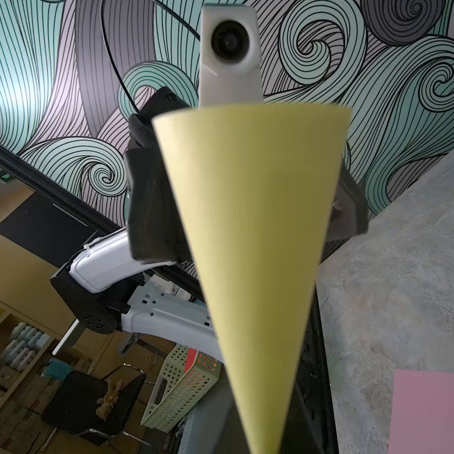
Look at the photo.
The arm's lateral step to align the jaws with the pink paper located at x=443, y=406 is 210 mm right.
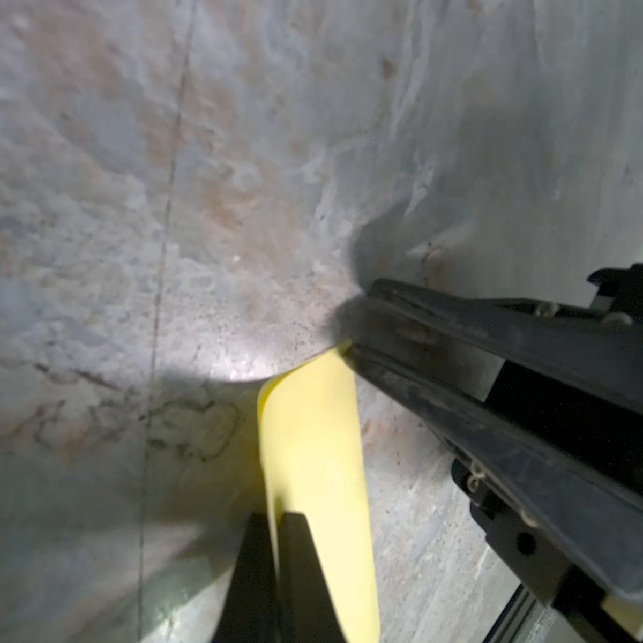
The arm's lateral step to align the jaws with the yellow paper located at x=309, y=427 is 9 mm right.
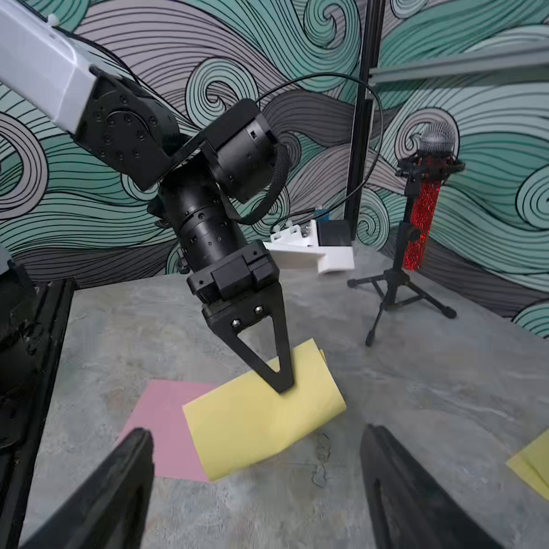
The arm's lateral step to align the jaws with the yellow paper located at x=245, y=422 is 6 mm left.
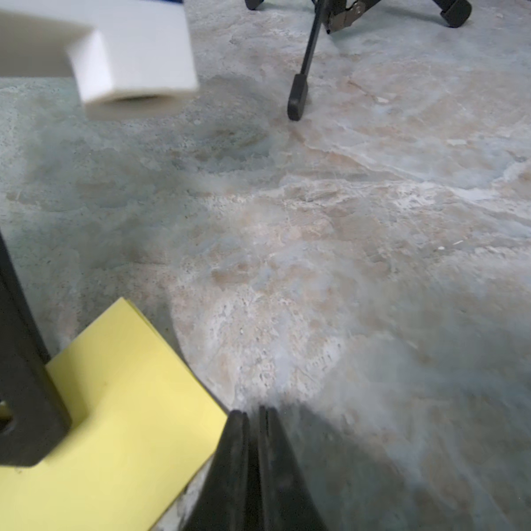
The arm's lateral step to align the jaws with the yellow paper located at x=148, y=419 is 34 mm left.
